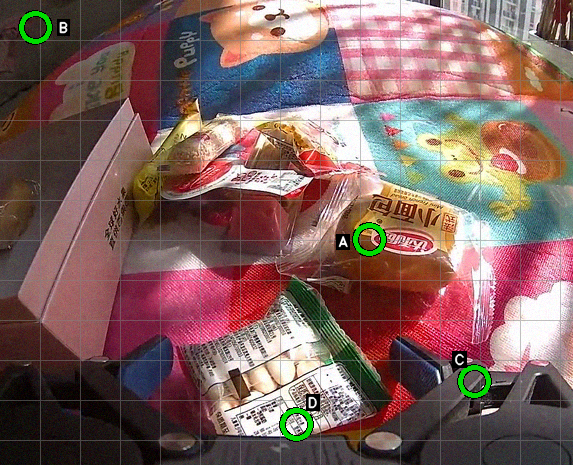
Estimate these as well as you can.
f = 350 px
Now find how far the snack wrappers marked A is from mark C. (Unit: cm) 9.2 centimetres.
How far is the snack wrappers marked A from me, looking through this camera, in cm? 15.8 centimetres.
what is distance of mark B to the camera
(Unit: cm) 91.0 centimetres.
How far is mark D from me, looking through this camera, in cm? 11.2 centimetres.
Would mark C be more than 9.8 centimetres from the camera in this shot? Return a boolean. False
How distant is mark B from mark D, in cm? 151.5 centimetres.
